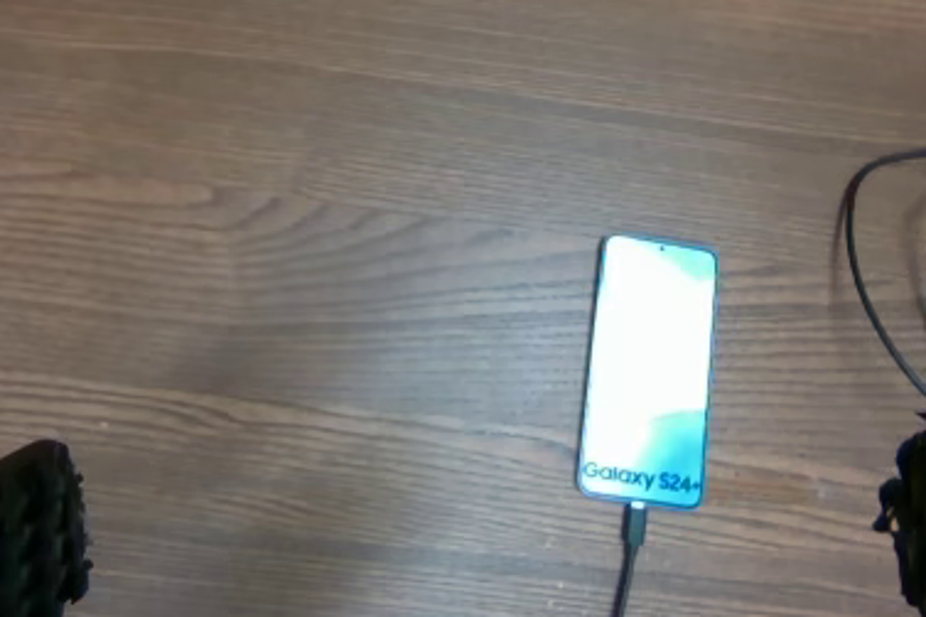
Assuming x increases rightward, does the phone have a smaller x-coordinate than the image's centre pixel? no
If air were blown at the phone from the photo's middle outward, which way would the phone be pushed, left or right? right
